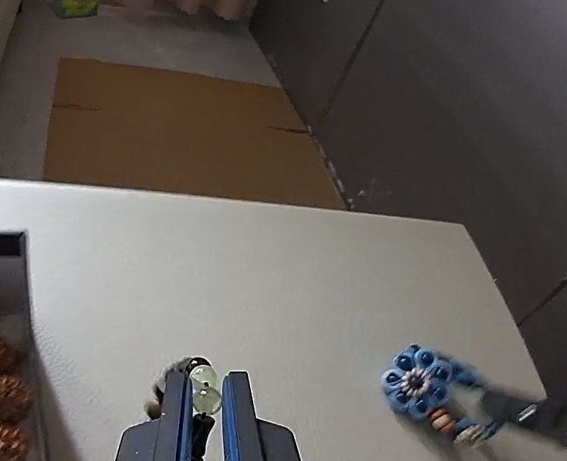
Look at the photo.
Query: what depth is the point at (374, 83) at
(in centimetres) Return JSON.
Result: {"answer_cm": 103.8}
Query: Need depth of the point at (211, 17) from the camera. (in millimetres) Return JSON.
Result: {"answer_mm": 1628}
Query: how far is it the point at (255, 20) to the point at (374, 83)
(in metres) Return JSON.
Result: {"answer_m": 0.770}
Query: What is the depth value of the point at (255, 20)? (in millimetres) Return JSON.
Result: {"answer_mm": 1602}
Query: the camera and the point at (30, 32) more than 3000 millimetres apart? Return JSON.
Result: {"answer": false}
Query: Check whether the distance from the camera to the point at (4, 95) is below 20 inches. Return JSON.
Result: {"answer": false}
